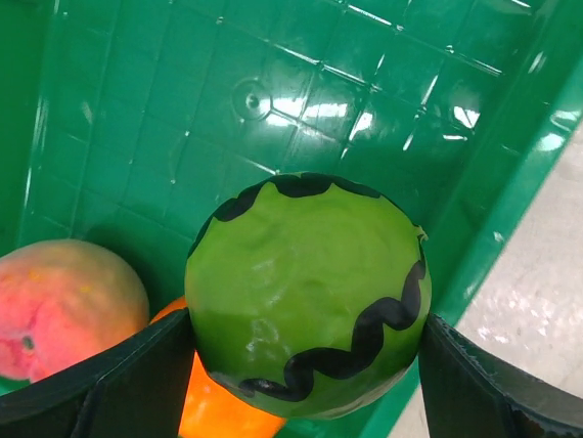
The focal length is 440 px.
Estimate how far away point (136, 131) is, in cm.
22.4
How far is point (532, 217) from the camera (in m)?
0.206
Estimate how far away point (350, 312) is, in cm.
10.8
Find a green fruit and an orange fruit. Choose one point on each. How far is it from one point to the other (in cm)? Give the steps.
Green fruit: pixel (309, 283), depth ≈ 10.7 cm
Orange fruit: pixel (225, 425), depth ≈ 19.9 cm
Gap in the image plane ≈ 8.3 cm
Depth gap = 19.9 − 10.7 = 9.2 cm
Distance = √(gap in the image plane² + depth gap²) = √(8.3² + 9.2²) = 12.4 cm
